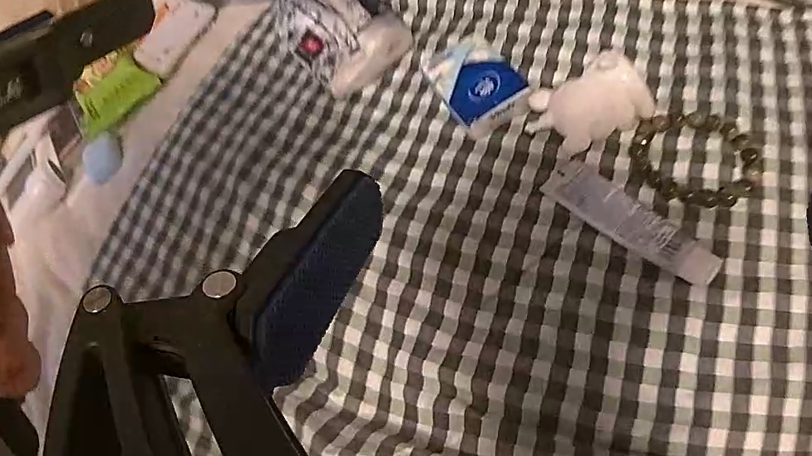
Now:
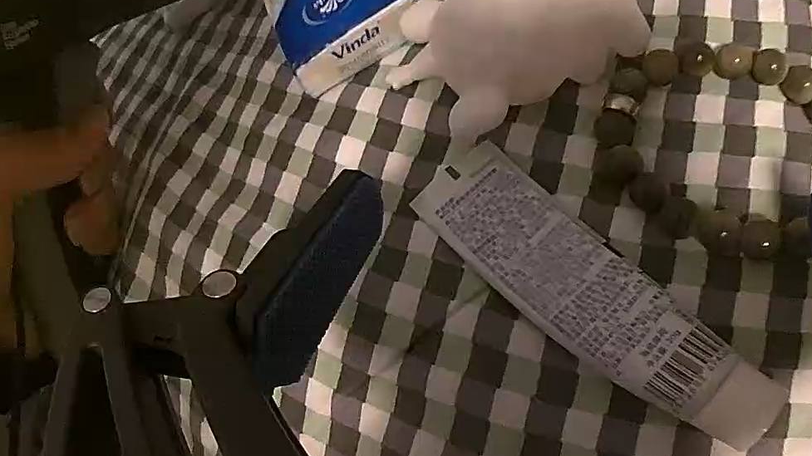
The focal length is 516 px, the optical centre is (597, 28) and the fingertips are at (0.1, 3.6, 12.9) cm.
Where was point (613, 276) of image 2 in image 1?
[641, 213]
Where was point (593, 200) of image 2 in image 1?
[630, 183]
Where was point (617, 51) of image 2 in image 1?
[640, 116]
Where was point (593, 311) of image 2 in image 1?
[633, 226]
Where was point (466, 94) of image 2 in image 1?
[568, 136]
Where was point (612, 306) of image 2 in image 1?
[642, 224]
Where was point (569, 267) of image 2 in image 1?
[621, 210]
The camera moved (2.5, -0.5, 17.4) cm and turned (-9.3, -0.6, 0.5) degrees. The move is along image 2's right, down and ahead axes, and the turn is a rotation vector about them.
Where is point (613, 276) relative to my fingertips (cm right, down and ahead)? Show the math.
Match in image 1: (641, 213)
Lens distortion: noticeable, but triangulation still works here
Without the rotation = (641, 213) rotated by (9.3, 0.6, -0.5) degrees = (646, 123)
Disparity in y = 123 - 276 = -153 px
Pixels from centre = 123 - 28 = 95 px
Depth = (focal length · move down - pixels from centre · move ahead) / disparity = (516 · (-0.5) - 95 · 17.4) / (-153) = (-258 - 1653) / (-153) = -1911 / (-153) = 12.5 cm
Right of the camera ≈ 0.4 cm
Down from the camera ≈ 6.6 cm
Offset = (right, down, depth) - fingertips = (0.4, 6.6, 12.5) - (0.1, 3.6, 12.9) = (0.3, 3.0, -0.4) cm
Between the fingers? no
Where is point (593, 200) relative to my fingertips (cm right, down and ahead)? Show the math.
Match in image 1: (630, 183)
Lens distortion: small
Without the rotation = (630, 183) rotated by (9.3, 0.6, -0.5) degrees = (635, 95)
Disparity in y = 95 - 200 = -105 px
Pixels from centre = 95 - 28 = 67 px
Depth = (focal length · move down - pixels from centre · move ahead) / disparity = (516 · (-0.5) - 67 · 17.4) / (-105) = (-258 - 1165.8) / (-105) = -1423.8 / (-105) = 13.6 cm
Right of the camera ≈ -0.1 cm
Down from the camera ≈ 4.7 cm
Offset = (right, down, depth) - fingertips = (-0.1, 4.7, 13.6) - (0.1, 3.6, 12.9) = (-0.2, 1.1, 0.7) cm
Between the fingers? maybe
